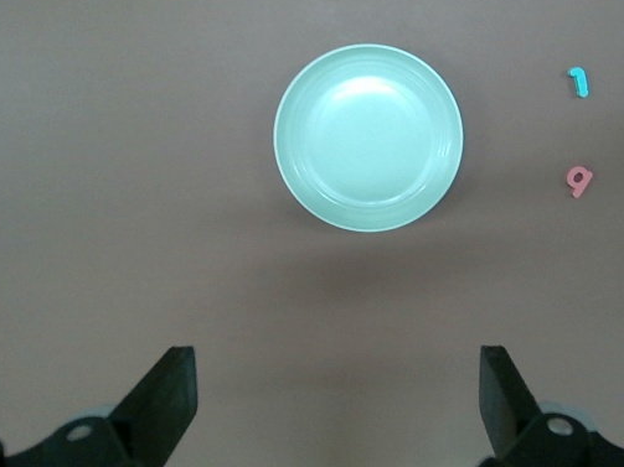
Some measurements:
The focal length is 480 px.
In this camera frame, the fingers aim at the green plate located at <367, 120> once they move up.
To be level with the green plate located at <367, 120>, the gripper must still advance 365 millimetres.
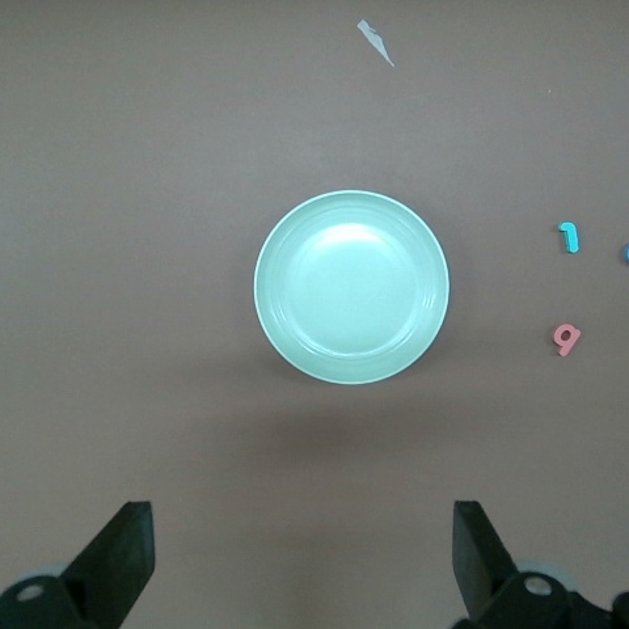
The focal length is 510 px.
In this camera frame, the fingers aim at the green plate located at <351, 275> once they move up.
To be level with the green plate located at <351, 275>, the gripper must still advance 377 millimetres.
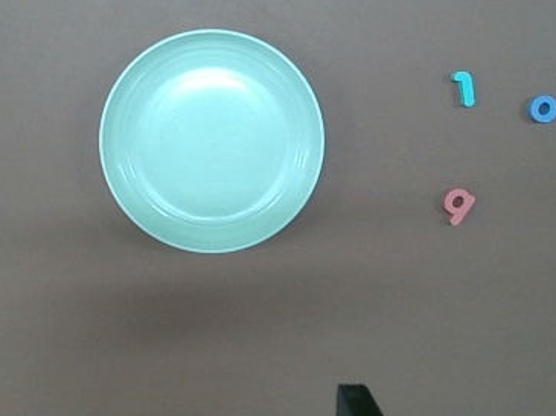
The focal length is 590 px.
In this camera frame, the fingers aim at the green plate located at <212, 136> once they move up.
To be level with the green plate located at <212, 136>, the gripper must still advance 382 millimetres.
